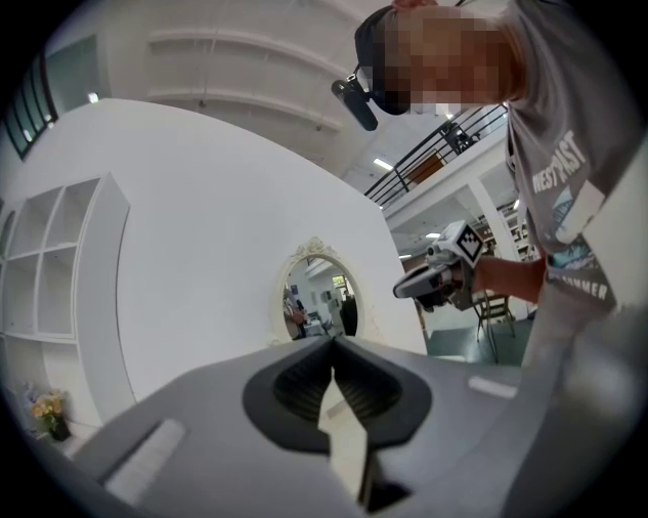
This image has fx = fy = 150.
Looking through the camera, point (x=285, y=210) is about 0.845 m away.
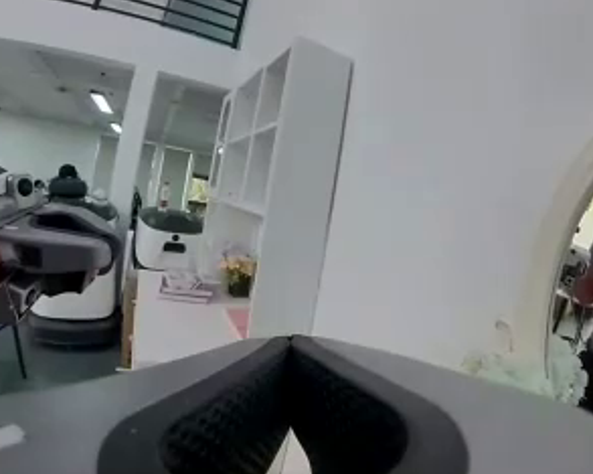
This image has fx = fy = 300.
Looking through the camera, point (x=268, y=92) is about 1.214 m away.
